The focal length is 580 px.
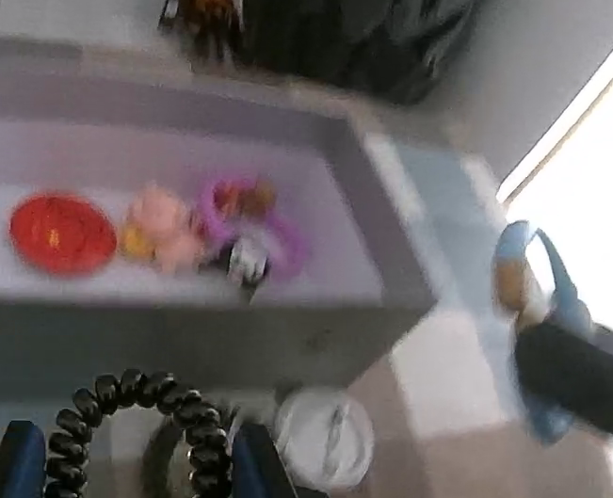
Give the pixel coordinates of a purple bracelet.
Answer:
(268,223)

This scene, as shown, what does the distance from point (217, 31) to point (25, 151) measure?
1.009m

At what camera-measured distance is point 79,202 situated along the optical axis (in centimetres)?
22.0

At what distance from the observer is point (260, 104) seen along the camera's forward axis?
22.8 cm

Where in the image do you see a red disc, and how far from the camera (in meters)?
(63, 232), 0.207 meters

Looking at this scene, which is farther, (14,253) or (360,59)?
(360,59)

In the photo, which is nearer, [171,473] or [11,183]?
[171,473]

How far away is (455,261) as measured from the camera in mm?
325

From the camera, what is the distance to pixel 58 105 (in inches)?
7.58

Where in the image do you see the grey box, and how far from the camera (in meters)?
(118,331), 0.146 meters

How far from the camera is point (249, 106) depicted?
8.91 inches

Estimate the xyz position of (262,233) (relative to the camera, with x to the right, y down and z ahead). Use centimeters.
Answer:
(-2.0, -0.7, 26.0)

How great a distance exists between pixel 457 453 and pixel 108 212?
183mm

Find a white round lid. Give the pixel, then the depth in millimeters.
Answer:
(325,440), 212 millimeters

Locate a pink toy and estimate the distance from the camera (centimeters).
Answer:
(165, 228), 21.5 centimeters

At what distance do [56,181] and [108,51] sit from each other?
12.3cm

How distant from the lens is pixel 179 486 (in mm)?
174

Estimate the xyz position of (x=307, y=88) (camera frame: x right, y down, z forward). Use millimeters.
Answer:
(4, -103, 370)

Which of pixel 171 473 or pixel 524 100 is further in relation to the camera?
pixel 524 100

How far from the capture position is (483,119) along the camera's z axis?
55.3cm

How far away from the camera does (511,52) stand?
515mm

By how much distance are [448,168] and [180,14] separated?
2.944 ft
